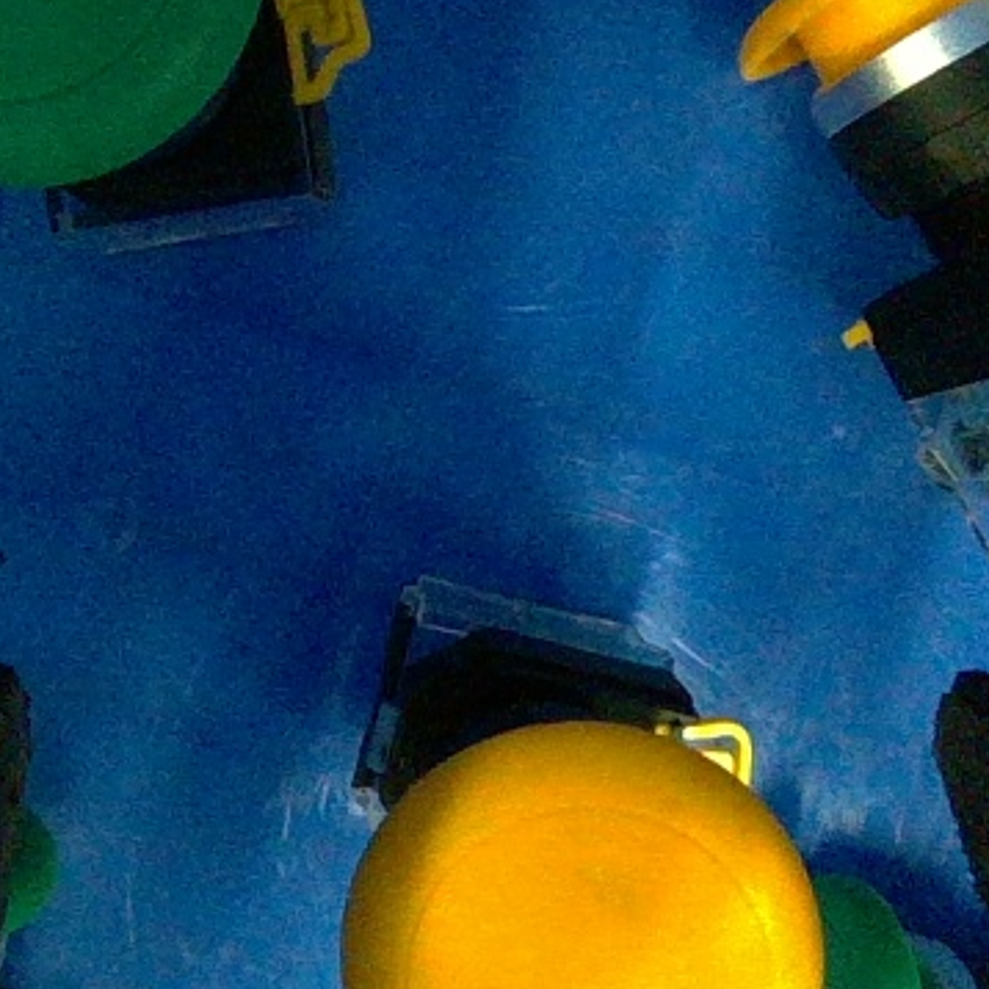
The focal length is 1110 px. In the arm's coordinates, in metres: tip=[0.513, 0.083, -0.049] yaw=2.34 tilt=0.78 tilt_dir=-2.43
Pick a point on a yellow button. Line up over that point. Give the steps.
Yellow button: pixel (581, 937)
Where the gripper would land: (415, 701)
Error right in the picture: about 0.006 m
Error up in the picture: about -0.018 m
Picture right, in the arm's axes = (cos(yaw), sin(yaw)) = (cos(2.34), sin(2.34)) = (-0.696, 0.718)
Picture up, in the arm's axes = (-sin(yaw), cos(yaw)) = (-0.718, -0.696)
Move = error right * picture right + error up * picture up = 0.006 * (-0.696, 0.718) + (-0.018) * (-0.718, -0.696) = (0.009, 0.017) m
Target = tip + move = (0.513, 0.083) + (0.009, 0.017) = (0.522, 0.100) m
Length of the move = sqrt(0.009^2 + 0.017^2) = 0.019 m
Lined up to begin with (within 0.02 m)? 0.019 < 0.02, so yes
